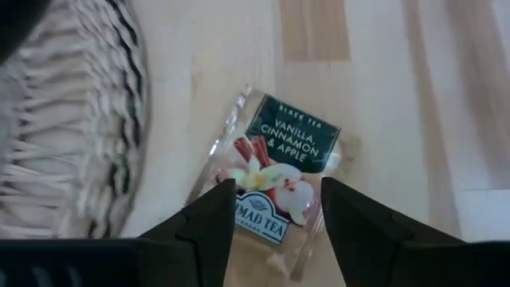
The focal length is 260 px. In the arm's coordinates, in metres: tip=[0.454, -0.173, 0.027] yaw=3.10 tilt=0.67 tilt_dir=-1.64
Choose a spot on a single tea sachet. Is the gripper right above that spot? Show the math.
Single tea sachet: at (275, 179)
Spot straight below the gripper: (276, 196)
Gap right in the image ≈ 0.000 m
Gap up in the image ≈ 0.008 m
Image right, in the arm's axes = (cos(yaw), sin(yaw)) = (cos(3.10), sin(3.10)) = (-0.999, 0.042)
Image up, in the arm's axes = (-sin(yaw), cos(yaw)) = (-0.042, -0.999)
Move = gap right · image right + gap up · image up = 0.000 · (-0.999, 0.042) + 0.008 · (-0.042, -0.999) = (0.000, -0.008) m
Goal = tip + move = (0.454, -0.173) + (0.000, -0.008) = (0.454, -0.181) m
Length of the move = √(0.000² + (-0.008)²) = 0.008 m
Lined up (within 0.02 m)? 0.008 < 0.02, so yes
